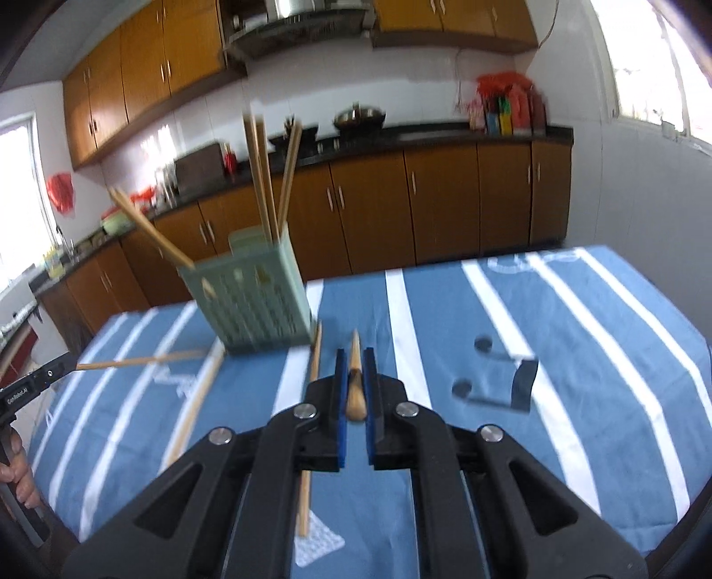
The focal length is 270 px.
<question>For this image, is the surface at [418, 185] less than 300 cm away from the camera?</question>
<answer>Yes.</answer>
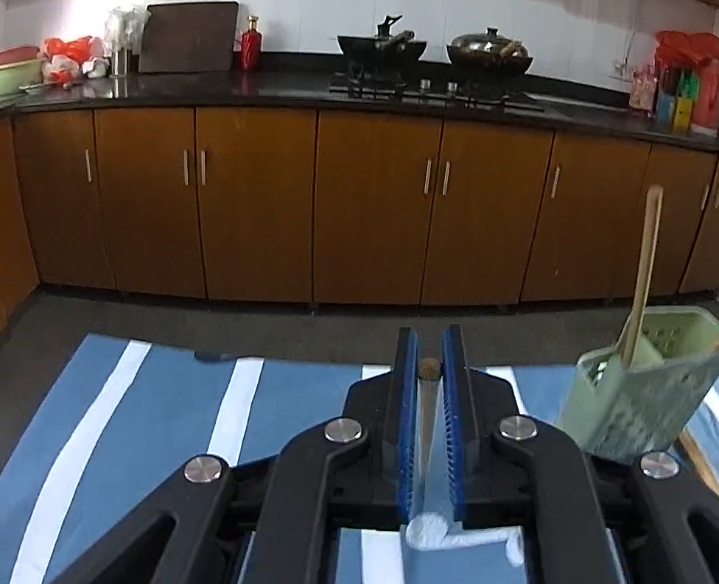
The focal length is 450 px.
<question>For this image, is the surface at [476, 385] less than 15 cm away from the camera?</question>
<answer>Yes.</answer>
